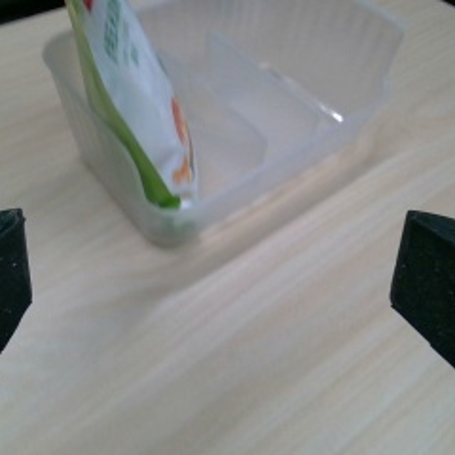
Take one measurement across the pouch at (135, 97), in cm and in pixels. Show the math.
Actual size ~ 4.1 cm
Edge pixels: (105, 113), (170, 81)
Apparent size = sqrt((170 - 105)**2 + (113 - 81)**2) = 72 px
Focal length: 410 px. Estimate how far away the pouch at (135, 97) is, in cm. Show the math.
Depth = focal length * actual size / apparent size = 410 * 4.1 / 72 = 23.3 cm
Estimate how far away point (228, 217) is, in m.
0.306
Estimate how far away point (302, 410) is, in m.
0.231
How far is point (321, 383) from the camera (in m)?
0.239
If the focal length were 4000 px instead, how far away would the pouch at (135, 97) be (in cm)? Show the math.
Depth = focal length * actual size / apparent size = 4000 * 4.1 / 72 = 227.8 cm
